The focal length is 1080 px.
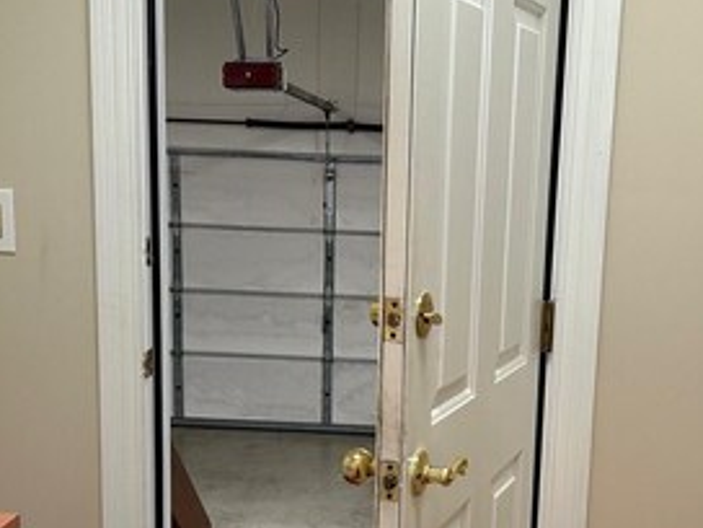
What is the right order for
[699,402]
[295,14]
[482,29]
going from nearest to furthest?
[482,29] < [699,402] < [295,14]

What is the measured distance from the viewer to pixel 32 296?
2181 millimetres

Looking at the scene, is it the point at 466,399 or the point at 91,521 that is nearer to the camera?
the point at 466,399

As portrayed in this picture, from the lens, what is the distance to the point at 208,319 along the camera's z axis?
764 cm

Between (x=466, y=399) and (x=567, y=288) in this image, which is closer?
(x=466, y=399)

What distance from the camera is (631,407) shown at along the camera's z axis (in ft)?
6.73

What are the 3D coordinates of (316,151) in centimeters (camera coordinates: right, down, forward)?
(-23, -75, 751)

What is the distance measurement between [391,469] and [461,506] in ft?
1.02

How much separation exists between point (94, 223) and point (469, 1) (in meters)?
0.93

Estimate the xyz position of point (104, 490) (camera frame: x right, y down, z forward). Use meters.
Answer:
(-0.50, 0.46, 2.19)

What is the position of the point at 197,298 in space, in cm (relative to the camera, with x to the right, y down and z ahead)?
(-107, 25, 762)

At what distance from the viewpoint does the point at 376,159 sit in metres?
7.40

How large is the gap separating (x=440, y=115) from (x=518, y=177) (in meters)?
0.41

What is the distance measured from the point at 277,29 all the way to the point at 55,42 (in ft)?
17.0

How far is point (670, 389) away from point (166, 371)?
104 centimetres

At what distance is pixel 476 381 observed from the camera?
1.70 metres

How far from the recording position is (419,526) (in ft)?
4.87

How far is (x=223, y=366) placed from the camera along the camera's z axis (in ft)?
25.1

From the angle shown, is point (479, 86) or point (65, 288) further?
point (65, 288)

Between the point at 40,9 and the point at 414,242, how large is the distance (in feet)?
3.57

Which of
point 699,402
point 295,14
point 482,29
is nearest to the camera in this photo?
point 482,29

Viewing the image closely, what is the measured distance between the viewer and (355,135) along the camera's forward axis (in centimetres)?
750

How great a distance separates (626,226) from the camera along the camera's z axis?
6.65 ft
